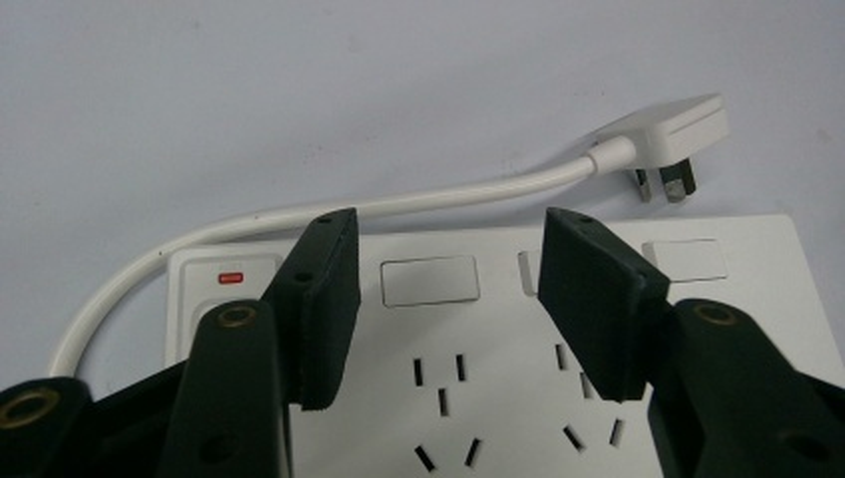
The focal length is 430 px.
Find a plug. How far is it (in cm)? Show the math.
Pixel: (672, 136)
Edges: (633, 168), (726, 122)
Size in pixels = √((726 − 633)² + (168 − 122)²) = 104 px
Real size ≈ 3.5 cm
Depth = focal length × real size ÷ size in pixels = 430 × 3.5 ÷ 104 = 14.5 cm
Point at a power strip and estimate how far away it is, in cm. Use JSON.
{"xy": [718, 277], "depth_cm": 14.5}
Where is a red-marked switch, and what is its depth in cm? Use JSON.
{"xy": [232, 275], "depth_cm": 12.4}
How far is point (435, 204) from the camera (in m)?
0.15
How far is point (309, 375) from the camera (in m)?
0.07
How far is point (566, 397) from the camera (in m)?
0.13
